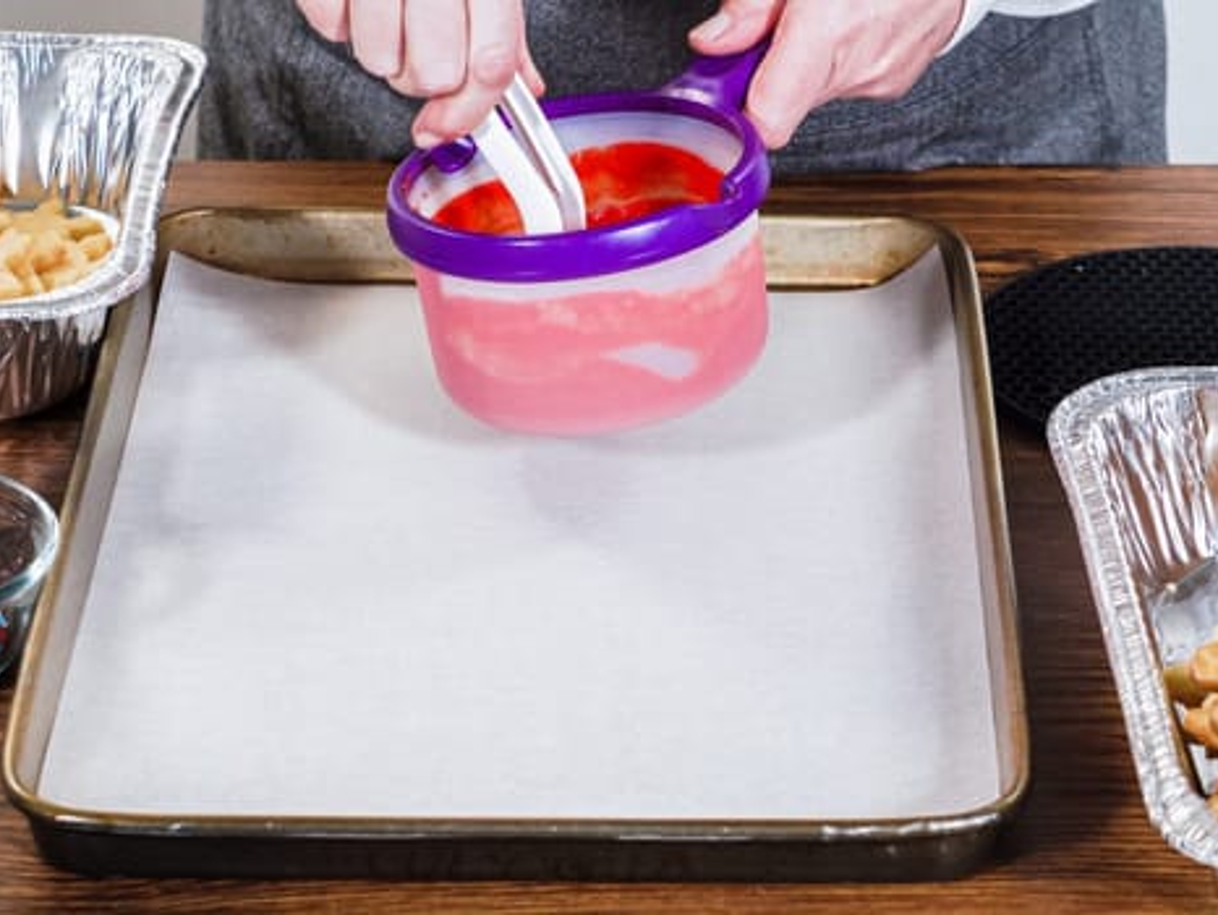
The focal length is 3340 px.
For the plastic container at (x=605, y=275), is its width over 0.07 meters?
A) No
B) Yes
B) Yes
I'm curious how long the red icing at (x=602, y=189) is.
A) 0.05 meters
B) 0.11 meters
B) 0.11 meters
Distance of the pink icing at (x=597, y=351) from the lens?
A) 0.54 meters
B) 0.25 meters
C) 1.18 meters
C) 1.18 meters
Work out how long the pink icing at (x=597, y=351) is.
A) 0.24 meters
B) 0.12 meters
B) 0.12 meters
